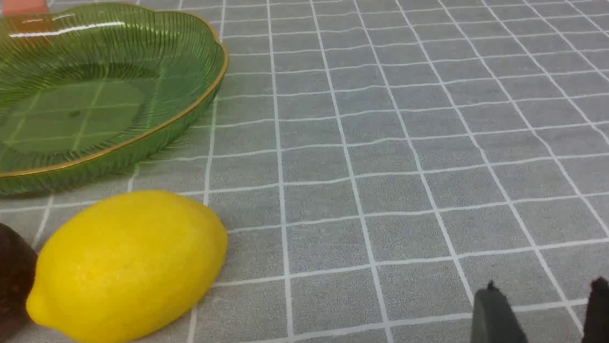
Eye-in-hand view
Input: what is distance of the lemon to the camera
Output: 0.213 meters
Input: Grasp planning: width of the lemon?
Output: 0.066 meters
